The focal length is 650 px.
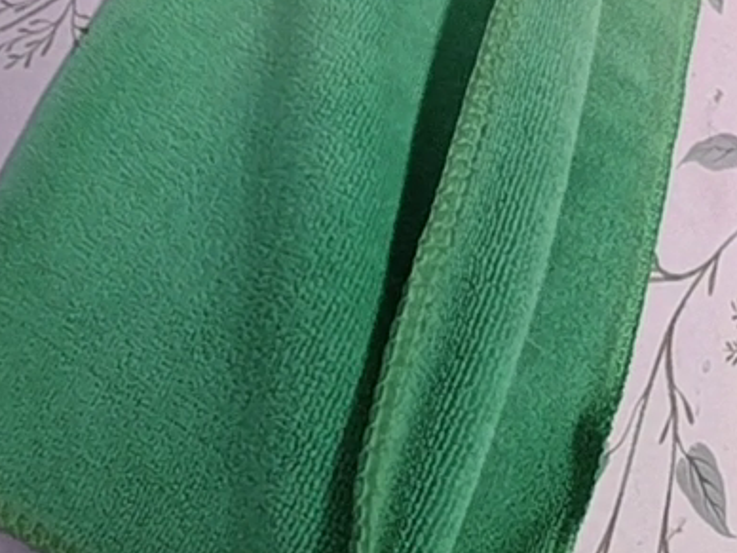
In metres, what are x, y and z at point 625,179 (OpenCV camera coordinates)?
(0.069, -0.026, 0.164)

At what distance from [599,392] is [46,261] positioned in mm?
132

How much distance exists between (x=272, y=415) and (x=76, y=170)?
71 mm

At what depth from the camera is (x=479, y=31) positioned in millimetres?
158

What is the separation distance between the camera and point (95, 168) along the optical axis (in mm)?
137

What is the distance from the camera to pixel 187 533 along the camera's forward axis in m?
0.123

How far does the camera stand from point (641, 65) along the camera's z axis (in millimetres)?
172

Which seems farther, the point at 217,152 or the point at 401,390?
the point at 217,152

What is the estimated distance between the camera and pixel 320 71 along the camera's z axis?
145 millimetres

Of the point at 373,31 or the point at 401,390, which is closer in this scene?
the point at 401,390

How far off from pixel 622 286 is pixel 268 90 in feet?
0.328

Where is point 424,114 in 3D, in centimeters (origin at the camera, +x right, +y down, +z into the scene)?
(1.3, -3.9, 15.1)

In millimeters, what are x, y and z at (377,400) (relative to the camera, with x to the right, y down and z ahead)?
(2, 23, 122)

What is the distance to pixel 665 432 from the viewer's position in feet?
0.518

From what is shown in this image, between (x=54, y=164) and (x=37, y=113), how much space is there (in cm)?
1.6

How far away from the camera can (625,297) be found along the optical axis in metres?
0.158

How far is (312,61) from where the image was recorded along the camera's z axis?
14.6cm

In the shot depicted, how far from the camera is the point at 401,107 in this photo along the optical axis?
14.9 cm

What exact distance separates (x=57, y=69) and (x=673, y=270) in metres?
0.169

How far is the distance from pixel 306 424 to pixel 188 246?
0.047 meters
